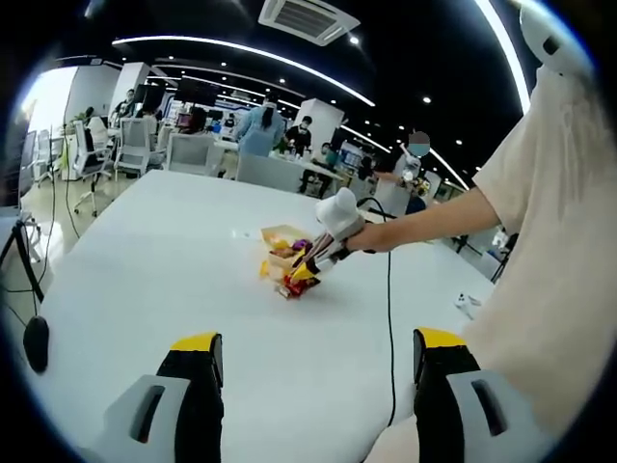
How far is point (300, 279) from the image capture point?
1.329 feet

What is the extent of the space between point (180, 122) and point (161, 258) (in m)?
2.576

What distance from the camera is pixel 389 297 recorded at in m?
0.550

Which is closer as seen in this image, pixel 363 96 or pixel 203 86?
pixel 203 86

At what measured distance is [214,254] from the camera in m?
0.446

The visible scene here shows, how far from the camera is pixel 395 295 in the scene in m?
0.571

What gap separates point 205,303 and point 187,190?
1.959 ft

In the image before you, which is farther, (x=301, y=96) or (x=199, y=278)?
(x=301, y=96)

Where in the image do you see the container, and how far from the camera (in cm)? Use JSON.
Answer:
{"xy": [280, 233], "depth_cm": 62.6}

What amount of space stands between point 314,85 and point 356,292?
18.021 ft

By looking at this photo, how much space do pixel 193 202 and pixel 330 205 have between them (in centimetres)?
55.4

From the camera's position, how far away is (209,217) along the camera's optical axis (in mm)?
586

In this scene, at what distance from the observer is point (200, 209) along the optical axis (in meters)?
0.607

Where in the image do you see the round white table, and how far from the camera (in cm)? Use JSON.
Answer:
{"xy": [155, 270], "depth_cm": 31.7}

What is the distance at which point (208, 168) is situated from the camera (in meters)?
1.676

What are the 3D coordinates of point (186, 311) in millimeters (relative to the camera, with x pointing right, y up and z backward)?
(-215, -122, -281)

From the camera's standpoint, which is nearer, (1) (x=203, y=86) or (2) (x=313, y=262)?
(2) (x=313, y=262)

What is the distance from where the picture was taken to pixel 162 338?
8.46 inches

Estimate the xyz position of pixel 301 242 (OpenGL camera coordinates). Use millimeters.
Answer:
(-37, -12, -594)

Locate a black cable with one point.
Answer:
[389,318]
